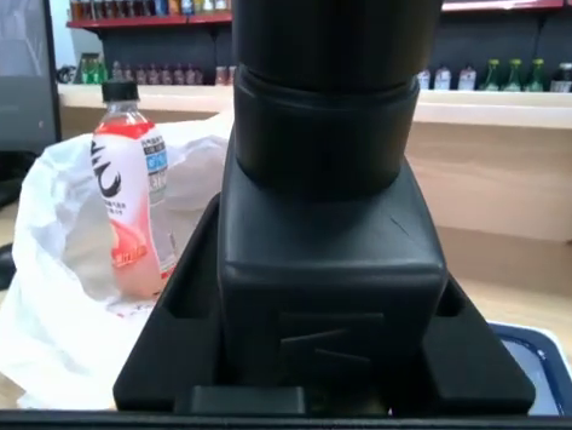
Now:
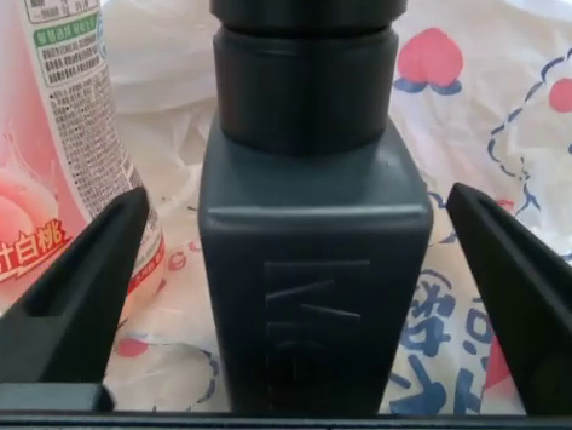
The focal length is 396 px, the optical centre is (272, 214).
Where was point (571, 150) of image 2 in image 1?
hidden
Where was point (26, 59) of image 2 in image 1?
[145, 199]
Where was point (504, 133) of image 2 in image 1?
hidden
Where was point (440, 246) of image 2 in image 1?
hidden
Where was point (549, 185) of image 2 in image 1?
hidden
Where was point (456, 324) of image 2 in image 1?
hidden
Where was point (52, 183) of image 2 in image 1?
[145, 233]
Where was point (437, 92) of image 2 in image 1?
hidden
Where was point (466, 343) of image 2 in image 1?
hidden
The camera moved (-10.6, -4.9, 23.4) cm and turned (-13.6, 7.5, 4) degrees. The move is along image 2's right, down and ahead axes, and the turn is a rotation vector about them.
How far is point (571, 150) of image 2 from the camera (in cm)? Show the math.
Match in image 1: hidden, so can't triangulate
Depth by eye ≈ 13.3 cm
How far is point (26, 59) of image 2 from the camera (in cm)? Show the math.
Match in image 1: (145, 199)
Lens distortion: small
With the camera's turn undone = (145, 199) rotated by (13.6, -7.5, -4) degrees = (75, 110)
Shift in y = 110 - 59 = 51 px
Pixels from centre = 110 - 214 = -104 px
Depth = (focal length * move down - pixels from centre * move ahead) / shift = (396 * (-4.9) - (-104) * 23.4) / 51 = (-1940.4 - (-2433.6)) / 51 = 493.2 / 51 = 9.7 cm
